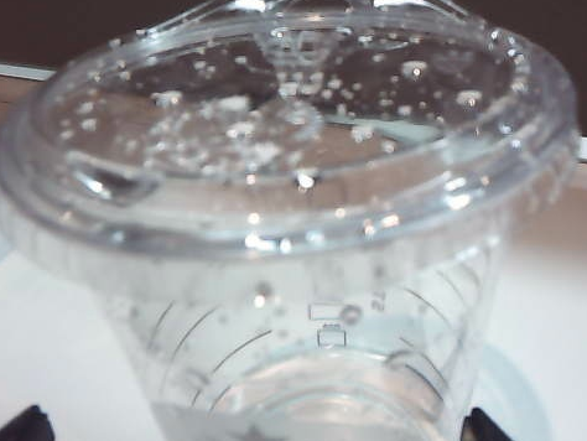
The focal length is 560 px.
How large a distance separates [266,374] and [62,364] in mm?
90

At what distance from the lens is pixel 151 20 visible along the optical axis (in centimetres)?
42.7

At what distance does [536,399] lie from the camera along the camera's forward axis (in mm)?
210

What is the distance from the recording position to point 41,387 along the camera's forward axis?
0.787 feet

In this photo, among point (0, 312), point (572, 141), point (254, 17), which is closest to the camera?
point (0, 312)

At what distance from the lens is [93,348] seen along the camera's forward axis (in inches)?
10.03

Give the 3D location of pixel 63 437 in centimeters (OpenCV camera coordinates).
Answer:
(-8.6, 8.2, 21.8)

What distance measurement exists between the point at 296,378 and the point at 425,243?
0.105m

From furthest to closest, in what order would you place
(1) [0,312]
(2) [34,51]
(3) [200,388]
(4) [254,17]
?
1. (2) [34,51]
2. (4) [254,17]
3. (1) [0,312]
4. (3) [200,388]

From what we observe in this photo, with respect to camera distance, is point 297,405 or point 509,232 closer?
point 297,405

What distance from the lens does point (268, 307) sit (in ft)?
0.865

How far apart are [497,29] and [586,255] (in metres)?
0.133

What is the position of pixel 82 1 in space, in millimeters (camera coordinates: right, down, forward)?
(-166, -172, 447)

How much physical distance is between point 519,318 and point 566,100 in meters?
0.144

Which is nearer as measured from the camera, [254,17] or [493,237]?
[493,237]

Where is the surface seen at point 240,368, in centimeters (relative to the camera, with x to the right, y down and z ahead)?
(-2.2, 6.1, 23.5)

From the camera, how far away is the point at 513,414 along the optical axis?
206mm

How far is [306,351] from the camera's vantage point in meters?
0.239

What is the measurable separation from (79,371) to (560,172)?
10.99 inches

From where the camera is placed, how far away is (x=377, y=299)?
262 millimetres

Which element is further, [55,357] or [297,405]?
[55,357]

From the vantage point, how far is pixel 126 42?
45.0cm

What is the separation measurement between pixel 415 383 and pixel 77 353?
147 mm
